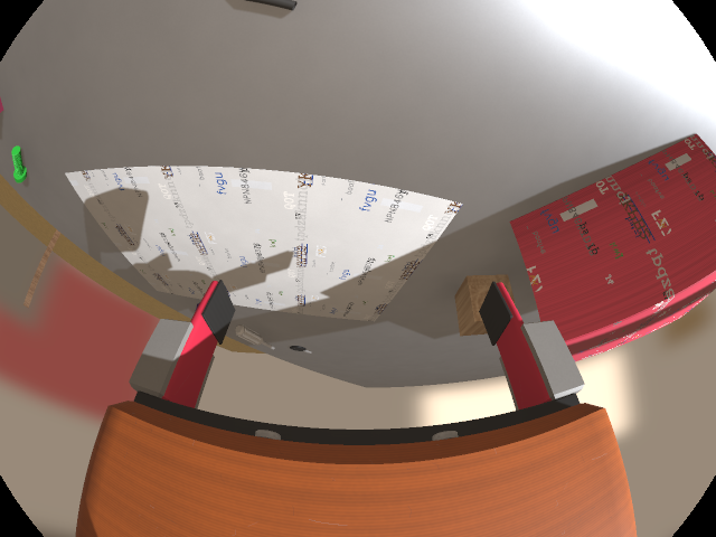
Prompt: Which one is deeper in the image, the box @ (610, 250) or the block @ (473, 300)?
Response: block

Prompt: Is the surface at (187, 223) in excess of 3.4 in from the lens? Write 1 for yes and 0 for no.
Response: 1

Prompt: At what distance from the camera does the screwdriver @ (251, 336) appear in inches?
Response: 14.5

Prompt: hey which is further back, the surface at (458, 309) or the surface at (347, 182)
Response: surface at (458, 309)

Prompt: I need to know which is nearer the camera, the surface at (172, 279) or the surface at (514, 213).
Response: surface at (514, 213)

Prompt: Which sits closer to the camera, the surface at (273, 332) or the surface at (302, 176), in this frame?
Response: surface at (302, 176)

